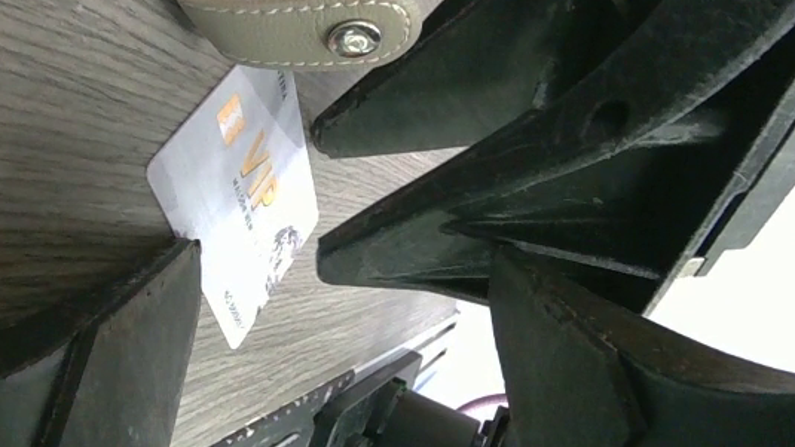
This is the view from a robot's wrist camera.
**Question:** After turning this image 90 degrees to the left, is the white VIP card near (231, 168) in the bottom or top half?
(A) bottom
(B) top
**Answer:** A

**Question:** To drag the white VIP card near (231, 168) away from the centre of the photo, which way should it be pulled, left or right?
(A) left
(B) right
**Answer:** A

